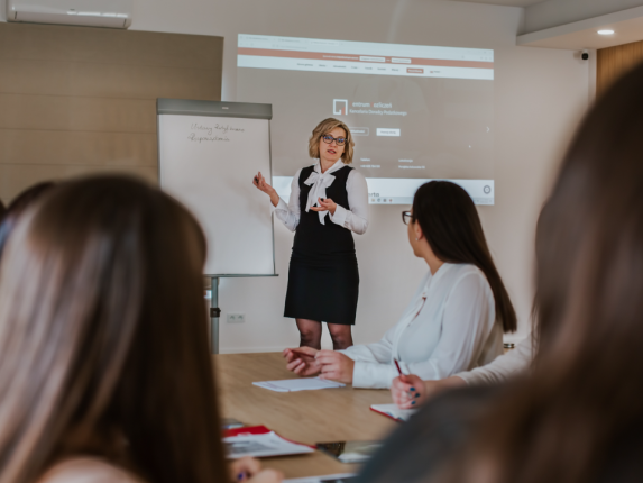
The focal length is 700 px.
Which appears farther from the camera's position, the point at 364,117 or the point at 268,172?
the point at 364,117

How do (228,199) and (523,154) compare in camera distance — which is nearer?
(228,199)

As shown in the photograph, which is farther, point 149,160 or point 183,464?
point 149,160

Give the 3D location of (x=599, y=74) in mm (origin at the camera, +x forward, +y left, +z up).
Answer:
(6470, -2574, 1541)

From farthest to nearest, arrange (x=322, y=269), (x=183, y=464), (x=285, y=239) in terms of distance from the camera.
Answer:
(x=285, y=239), (x=322, y=269), (x=183, y=464)

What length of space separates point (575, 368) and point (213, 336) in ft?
14.3

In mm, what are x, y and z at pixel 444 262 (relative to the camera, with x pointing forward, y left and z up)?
(2410, -425, -71)

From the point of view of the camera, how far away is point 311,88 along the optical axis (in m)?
5.53

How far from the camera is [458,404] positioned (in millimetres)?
507

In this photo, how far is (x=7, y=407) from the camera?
0.69 m

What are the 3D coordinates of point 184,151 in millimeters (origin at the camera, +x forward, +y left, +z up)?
(4576, 891, 588)

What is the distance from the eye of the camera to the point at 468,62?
5.97m

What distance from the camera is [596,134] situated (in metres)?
0.51

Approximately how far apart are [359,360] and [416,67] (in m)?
3.81

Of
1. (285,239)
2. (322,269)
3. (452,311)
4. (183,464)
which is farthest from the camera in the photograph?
(285,239)

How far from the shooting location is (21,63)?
15.9 feet

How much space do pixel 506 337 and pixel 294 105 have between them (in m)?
2.91

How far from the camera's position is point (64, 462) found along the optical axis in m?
0.71

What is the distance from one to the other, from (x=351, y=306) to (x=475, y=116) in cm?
230

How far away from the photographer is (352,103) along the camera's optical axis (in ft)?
18.5

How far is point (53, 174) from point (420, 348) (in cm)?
348

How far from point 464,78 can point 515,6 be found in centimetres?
88

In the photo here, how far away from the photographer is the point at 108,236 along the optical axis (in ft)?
2.34
